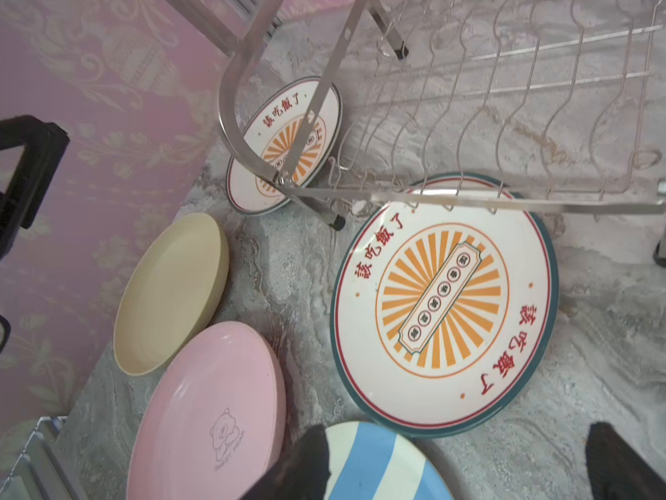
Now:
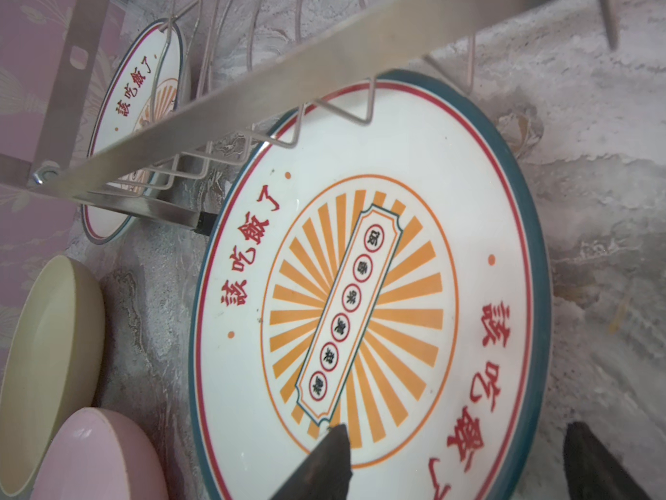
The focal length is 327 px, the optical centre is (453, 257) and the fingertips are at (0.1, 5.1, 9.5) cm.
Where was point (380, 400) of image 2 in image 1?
[454, 345]
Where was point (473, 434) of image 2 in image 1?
[509, 362]
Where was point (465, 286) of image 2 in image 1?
[513, 295]
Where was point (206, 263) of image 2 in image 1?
[350, 249]
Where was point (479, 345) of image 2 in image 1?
[517, 323]
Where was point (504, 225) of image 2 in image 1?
[540, 270]
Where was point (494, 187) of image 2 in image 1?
[538, 251]
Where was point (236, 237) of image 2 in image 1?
[371, 238]
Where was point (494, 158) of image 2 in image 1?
[541, 237]
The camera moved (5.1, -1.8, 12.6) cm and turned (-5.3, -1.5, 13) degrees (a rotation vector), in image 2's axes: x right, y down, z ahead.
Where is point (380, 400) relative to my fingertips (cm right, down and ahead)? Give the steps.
In image 1: (454, 345)
Lens distortion: small
Corrected for the turn = (454, 345) rotated by (5.3, 1.5, -13) degrees = (478, 310)
Parallax in x = 478 − 380 = 98 px
Pixels from centre = 478 − 453 = 25 px
Depth = (focal length × move right − pixels from centre × move ahead) ÷ parallax = (327 × 5.1 − 25 × 12.6) ÷ 98 = (1667.7 − 315) ÷ 98 = 1352.7 ÷ 98 = 13.8 cm
Right of the camera ≈ -3.1 cm
Down from the camera ≈ 5.7 cm
Offset = (right, down, depth) − fingertips = (-3.1, 5.7, 13.8) − (0.1, 5.1, 9.5) = (-3.2, 0.6, 4.3) cm
If I closed now, would that point be between the fingertips? no
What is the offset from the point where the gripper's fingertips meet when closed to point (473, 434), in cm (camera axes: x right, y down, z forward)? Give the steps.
In image 1: (509, 362)
Lens distortion: small
Corrected for the turn = (509, 362) rotated by (5.3, 1.5, -13) degrees = (535, 314)
Parallax in y = 314 − 434 = -120 px
Pixels from centre = 314 − 257 = 57 px
Depth = (focal length × move down − pixels from centre × move ahead) ÷ parallax = (327 × (-1.8) − 57 × 12.6) ÷ (-120) = (-588.6 − 718.2) ÷ (-120) = -1306.8 ÷ (-120) = 10.9 cm
Right of the camera ≈ 0.7 cm
Down from the camera ≈ 5.5 cm
Offset = (right, down, depth) − fingertips = (0.7, 5.5, 10.9) − (0.1, 5.1, 9.5) = (0.6, 0.4, 1.4) cm
If I closed now, would that point be between the fingertips? maybe
